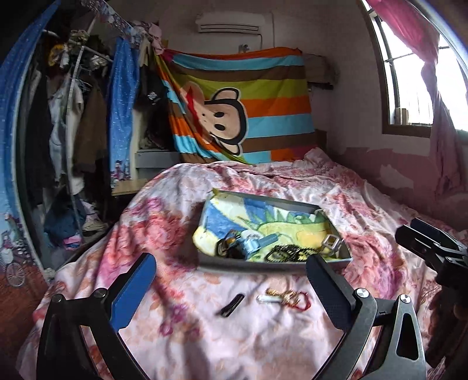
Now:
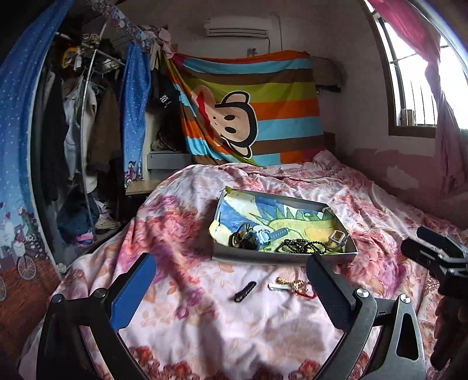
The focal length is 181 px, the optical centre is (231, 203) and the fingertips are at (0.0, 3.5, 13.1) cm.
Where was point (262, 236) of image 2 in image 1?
[250, 244]
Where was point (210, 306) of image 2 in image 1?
[195, 324]
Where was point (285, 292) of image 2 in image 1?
[275, 304]
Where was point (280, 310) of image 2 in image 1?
[270, 324]
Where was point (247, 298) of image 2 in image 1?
[234, 312]
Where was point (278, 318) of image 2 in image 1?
[267, 333]
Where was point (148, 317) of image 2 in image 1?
[131, 335]
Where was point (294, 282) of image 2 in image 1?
[285, 293]
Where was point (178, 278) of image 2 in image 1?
[161, 292]
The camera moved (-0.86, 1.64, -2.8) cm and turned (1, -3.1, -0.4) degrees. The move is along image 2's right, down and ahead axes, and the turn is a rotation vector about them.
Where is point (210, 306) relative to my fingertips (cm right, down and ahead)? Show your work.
Same point in image 1: (195, 324)
Lens distortion: too large to triangulate
Estimated depth ≈ 22.0 cm
Right of the camera ≈ -2.8 cm
Down from the camera ≈ 14.3 cm
From the fingertips = (right, down, depth) - fingertips = (-2.8, 14.3, 22.0) - (0.0, 3.5, 13.1) = (-2.8, 10.8, 8.9) cm
Between the fingers? no
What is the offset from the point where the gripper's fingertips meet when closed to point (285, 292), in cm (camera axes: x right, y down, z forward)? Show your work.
Same point in image 1: (275, 304)
Lens distortion: too large to triangulate
Estimated depth ≈ 28.1 cm
Right of the camera ≈ 9.5 cm
Down from the camera ≈ 15.6 cm
From the fingertips = (right, down, depth) - fingertips = (9.5, 15.6, 28.1) - (0.0, 3.5, 13.1) = (9.5, 12.1, 15.0) cm
Between the fingers? no
